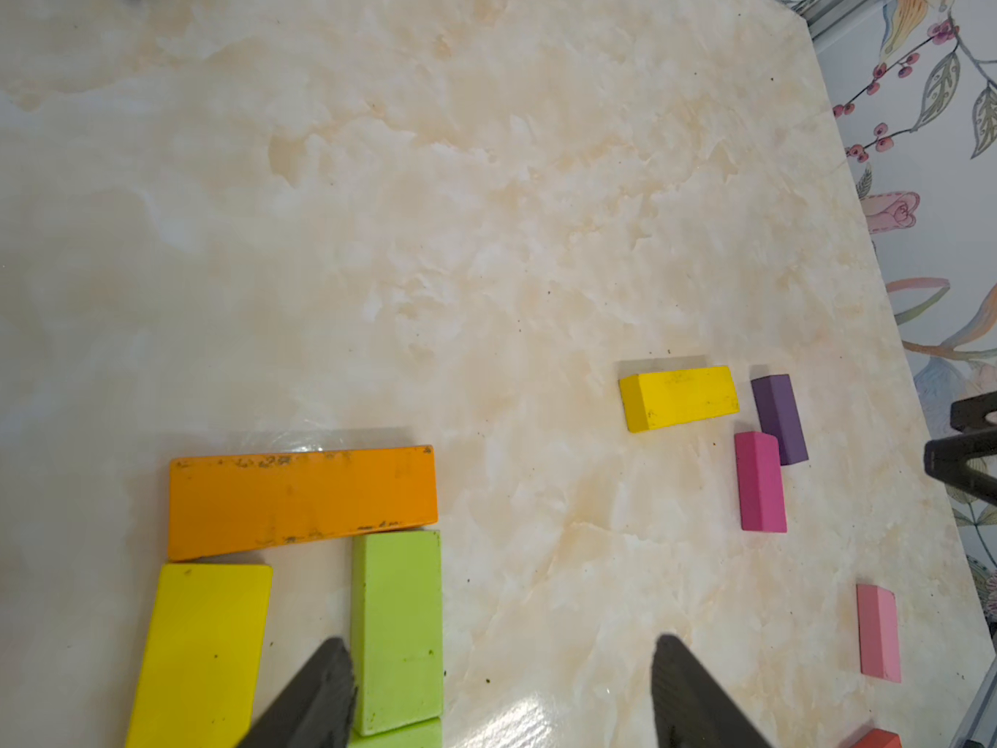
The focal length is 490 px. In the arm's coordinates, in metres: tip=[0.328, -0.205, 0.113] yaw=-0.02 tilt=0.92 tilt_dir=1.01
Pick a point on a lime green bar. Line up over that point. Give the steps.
Lime green bar: at (397, 583)
Going straight down, the gripper lands at: (360, 613)
Error right in the picture ~ 0.012 m
Error up in the picture ~ 0.009 m
Picture right, in the arm's axes = (cos(yaw), sin(yaw)) = (cos(-0.02), sin(-0.02)) = (1.000, -0.020)
Picture up, in the arm's axes = (-sin(yaw), cos(yaw)) = (0.020, 1.000)
Move = error right * picture right + error up * picture up = 0.012 * (1.000, -0.020) + 0.009 * (0.020, 1.000) = (0.012, 0.009) m
Target = tip + move = (0.328, -0.205) + (0.012, 0.009) = (0.340, -0.196) m
Length of the move = sqrt(0.012**2 + 0.009**2) = 0.015 m
Already lined up (within 0.02 m)? 0.015 < 0.02, so yes
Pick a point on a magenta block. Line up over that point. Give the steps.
Magenta block: at (757, 449)
Going straight down, the gripper lands at: (360, 613)
Error right in the picture ~ 0.255 m
Error up in the picture ~ 0.075 m
Picture right, in the arm's axes = (cos(yaw), sin(yaw)) = (cos(-0.02), sin(-0.02)) = (1.000, -0.020)
Picture up, in the arm's axes = (-sin(yaw), cos(yaw)) = (0.020, 1.000)
Move = error right * picture right + error up * picture up = 0.255 * (1.000, -0.020) + 0.075 * (0.020, 1.000) = (0.257, 0.070) m
Target = tip + move = (0.328, -0.205) + (0.257, 0.070) = (0.585, -0.135) m
Length of the move = sqrt(0.257**2 + 0.070**2) = 0.266 m
Already lined up (within 0.02 m)? 0.266 >= 0.02, so no
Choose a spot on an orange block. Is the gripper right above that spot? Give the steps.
Orange block: at (256, 501)
Going straight down, the gripper lands at: (360, 613)
Error right in the picture ~ -0.037 m
Error up in the picture ~ 0.034 m
Picture right, in the arm's axes = (cos(yaw), sin(yaw)) = (cos(-0.02), sin(-0.02)) = (1.000, -0.020)
Picture up, in the arm's axes = (-sin(yaw), cos(yaw)) = (0.020, 1.000)
Move = error right * picture right + error up * picture up = -0.037 * (1.000, -0.020) + 0.034 * (0.020, 1.000) = (-0.036, 0.035) m
Target = tip + move = (0.328, -0.205) + (-0.036, 0.035) = (0.292, -0.170) m
Length of the move = sqrt((-0.036)**2 + 0.035**2) = 0.050 m
Lined up (within 0.02 m)? 0.050 >= 0.02, so no
